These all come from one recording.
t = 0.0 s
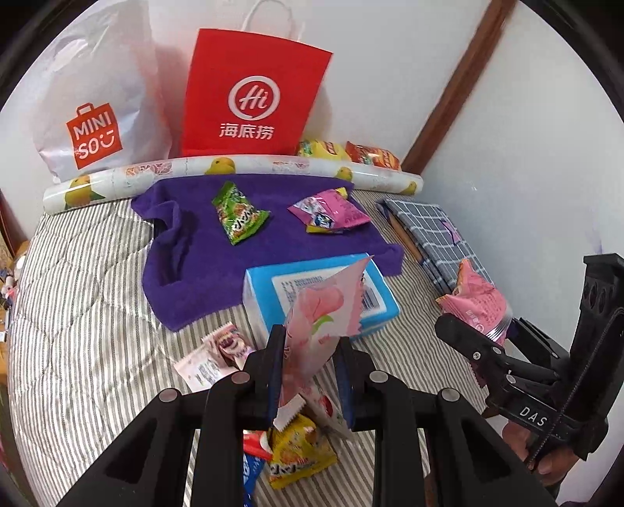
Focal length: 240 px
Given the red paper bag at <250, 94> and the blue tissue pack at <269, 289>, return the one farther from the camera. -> I'd go with the red paper bag.
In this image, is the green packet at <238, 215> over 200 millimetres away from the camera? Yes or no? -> yes
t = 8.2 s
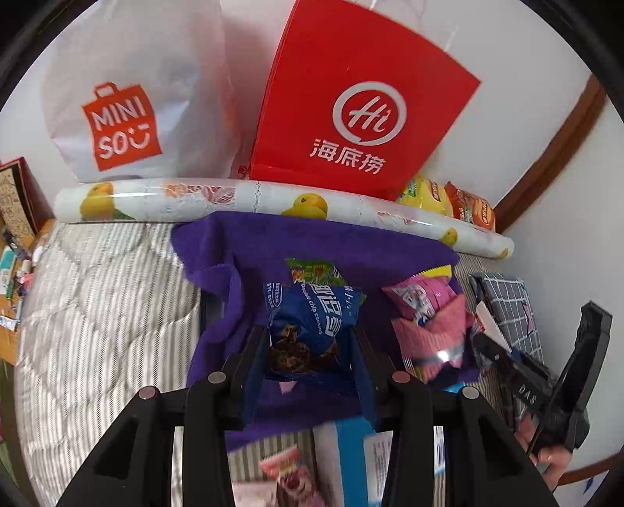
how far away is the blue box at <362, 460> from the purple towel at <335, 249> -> Looks like 227 millimetres.
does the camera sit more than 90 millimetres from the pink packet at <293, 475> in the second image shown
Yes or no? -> yes
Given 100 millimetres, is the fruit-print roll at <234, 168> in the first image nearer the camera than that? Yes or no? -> no
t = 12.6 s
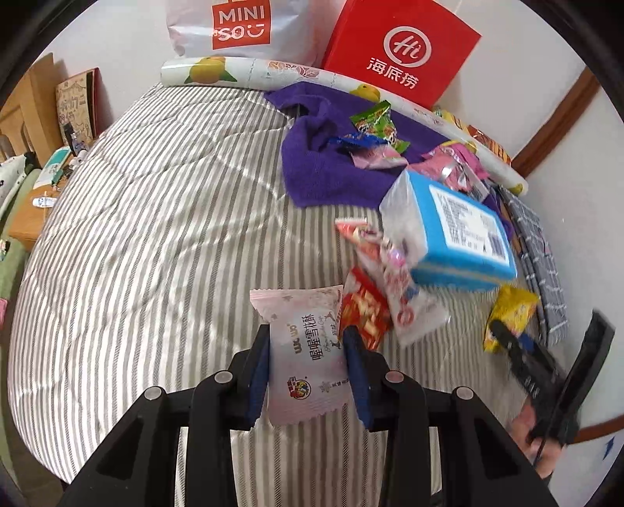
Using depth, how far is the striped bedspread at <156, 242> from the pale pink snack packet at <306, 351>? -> Roughly 140 millimetres in a straight line.
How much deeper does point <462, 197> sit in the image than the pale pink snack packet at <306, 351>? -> Roughly 93 millimetres.
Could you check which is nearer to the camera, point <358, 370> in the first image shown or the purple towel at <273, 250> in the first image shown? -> Point <358, 370> in the first image shown is closest.
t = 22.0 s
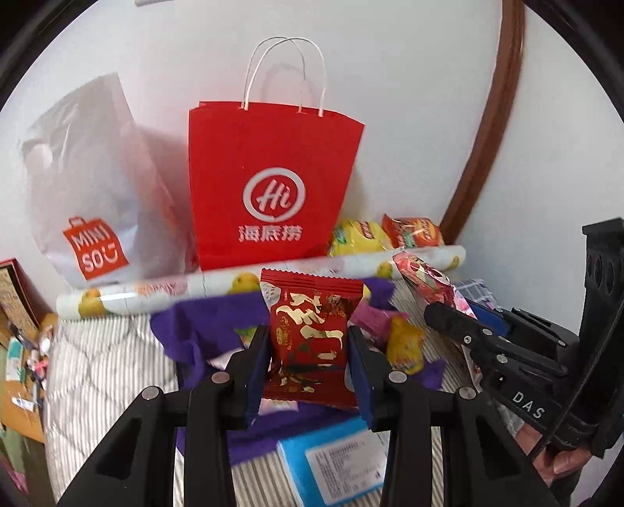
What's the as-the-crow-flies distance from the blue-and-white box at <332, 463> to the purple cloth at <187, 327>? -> Around 243 millimetres, point to point.
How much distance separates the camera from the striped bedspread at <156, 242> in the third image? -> The striped bedspread at <156, 242> in the third image sits about 158 millimetres away.
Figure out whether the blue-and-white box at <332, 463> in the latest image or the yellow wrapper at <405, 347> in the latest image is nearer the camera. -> The blue-and-white box is closer.
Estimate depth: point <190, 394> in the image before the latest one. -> It's roughly 70 millimetres from the lens.
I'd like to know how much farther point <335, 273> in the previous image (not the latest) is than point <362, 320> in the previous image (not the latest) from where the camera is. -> 39 millimetres behind.
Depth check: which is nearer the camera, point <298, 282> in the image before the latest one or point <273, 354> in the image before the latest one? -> Point <273, 354> in the image before the latest one.
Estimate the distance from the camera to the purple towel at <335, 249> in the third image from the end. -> The depth is 288 millimetres.
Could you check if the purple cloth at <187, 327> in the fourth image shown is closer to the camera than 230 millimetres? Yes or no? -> no
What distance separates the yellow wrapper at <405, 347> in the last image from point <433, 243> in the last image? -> Approximately 385 millimetres.
